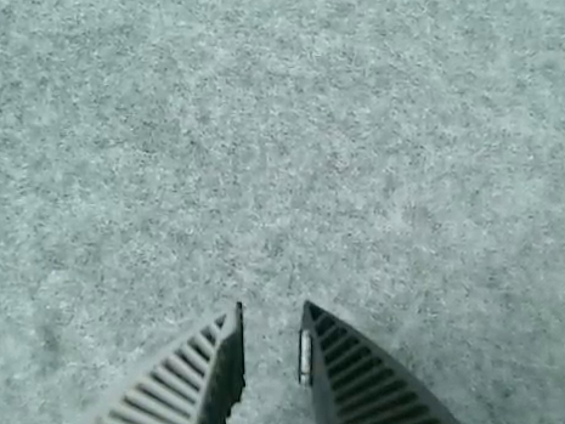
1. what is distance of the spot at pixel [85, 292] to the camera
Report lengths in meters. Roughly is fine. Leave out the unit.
0.18
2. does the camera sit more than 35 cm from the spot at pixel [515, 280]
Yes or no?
No.
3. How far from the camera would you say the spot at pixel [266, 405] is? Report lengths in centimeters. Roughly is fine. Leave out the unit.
16
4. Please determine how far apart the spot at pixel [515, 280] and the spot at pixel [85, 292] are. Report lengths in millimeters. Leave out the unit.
139
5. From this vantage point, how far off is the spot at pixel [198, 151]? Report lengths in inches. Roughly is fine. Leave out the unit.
8
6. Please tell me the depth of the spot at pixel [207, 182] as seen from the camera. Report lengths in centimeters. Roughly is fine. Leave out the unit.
19
